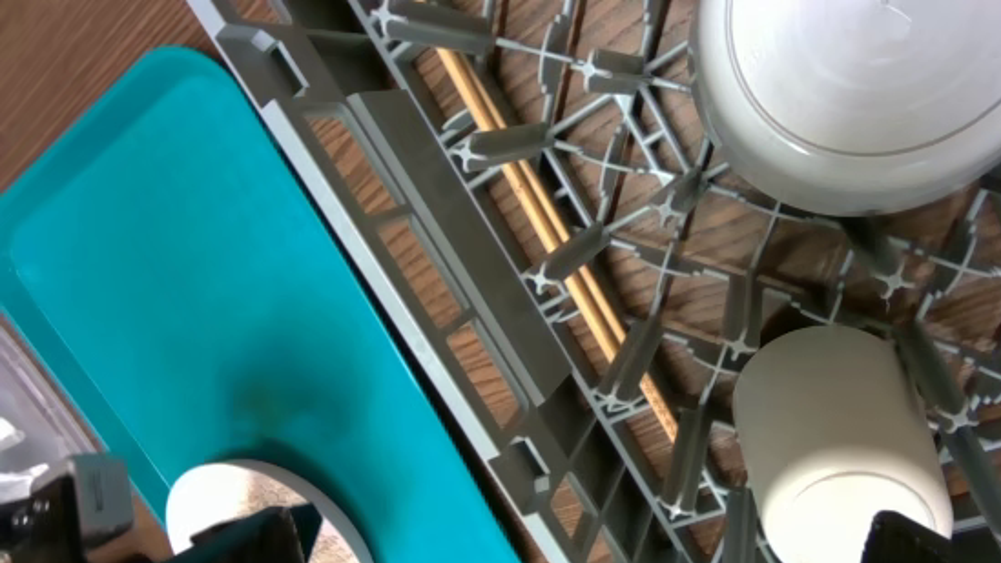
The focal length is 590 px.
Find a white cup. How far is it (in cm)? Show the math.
Location: (839, 447)
Edge pixels: (749, 487), (927, 428)
Size in pixels = √((927 - 749)² + (487 - 428)²) = 188 px
True size ≈ 6.2 cm
Distance = focal length × true size / size in pixels = 590 × 6.2 / 188 = 19.5 cm
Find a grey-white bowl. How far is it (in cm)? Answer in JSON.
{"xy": [892, 92], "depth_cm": 15.4}
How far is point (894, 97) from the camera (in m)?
0.155
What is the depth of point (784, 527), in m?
0.190
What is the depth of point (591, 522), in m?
0.277
